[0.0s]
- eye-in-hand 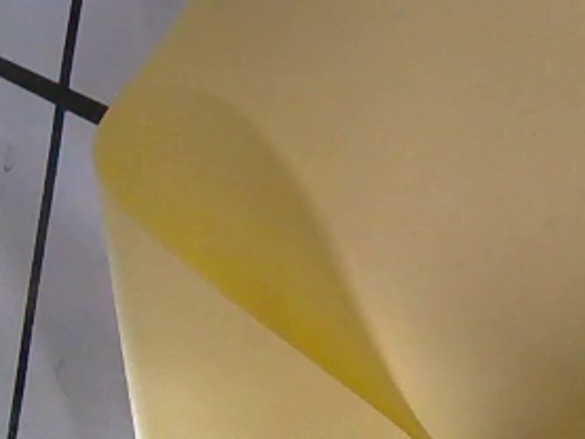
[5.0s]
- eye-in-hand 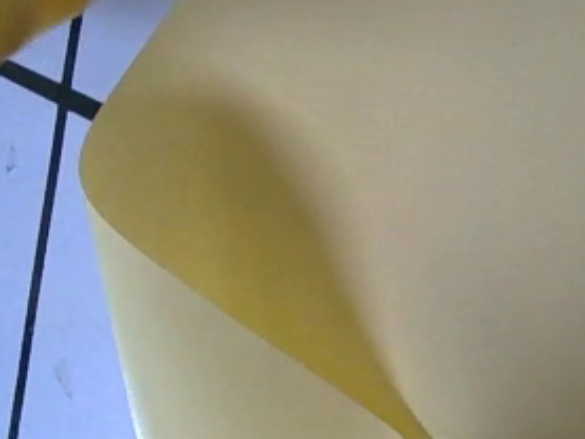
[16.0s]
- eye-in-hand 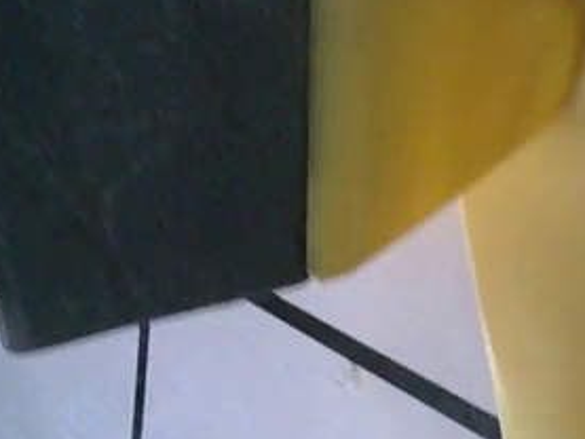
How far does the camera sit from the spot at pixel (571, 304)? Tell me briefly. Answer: Roughly 100 millimetres.
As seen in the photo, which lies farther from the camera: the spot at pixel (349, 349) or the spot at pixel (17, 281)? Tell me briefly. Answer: I think the spot at pixel (349, 349).
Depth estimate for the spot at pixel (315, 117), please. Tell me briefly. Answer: Depth: 75 millimetres.
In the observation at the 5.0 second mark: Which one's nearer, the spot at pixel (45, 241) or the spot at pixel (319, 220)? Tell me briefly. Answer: Looks like the spot at pixel (319, 220).
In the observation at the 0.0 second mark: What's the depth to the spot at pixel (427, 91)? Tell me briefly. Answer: 98 millimetres from the camera.
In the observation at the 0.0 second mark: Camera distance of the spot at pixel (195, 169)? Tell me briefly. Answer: It's about 132 millimetres away.
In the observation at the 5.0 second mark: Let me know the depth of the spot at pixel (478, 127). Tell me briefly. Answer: The camera is 92 millimetres from the spot at pixel (478, 127).
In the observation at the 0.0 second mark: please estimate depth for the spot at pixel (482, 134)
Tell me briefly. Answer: It's about 91 millimetres away.
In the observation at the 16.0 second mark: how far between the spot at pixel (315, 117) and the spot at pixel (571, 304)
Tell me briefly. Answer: Approximately 46 millimetres.
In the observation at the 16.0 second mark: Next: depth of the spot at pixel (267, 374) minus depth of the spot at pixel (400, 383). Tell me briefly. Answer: The spot at pixel (267, 374) is farther by 26 millimetres.
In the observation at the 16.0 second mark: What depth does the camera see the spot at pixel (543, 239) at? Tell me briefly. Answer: About 103 millimetres.
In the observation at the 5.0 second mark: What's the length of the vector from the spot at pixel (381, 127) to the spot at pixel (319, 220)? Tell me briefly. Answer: I'd say 15 millimetres.
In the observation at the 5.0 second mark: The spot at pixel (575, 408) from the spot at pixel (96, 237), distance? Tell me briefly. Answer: The distance is about 97 millimetres.
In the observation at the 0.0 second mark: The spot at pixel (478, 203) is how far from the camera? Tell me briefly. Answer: Roughly 92 millimetres.
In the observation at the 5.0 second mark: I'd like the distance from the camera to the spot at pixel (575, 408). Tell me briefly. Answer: It's roughly 82 millimetres from the lens.
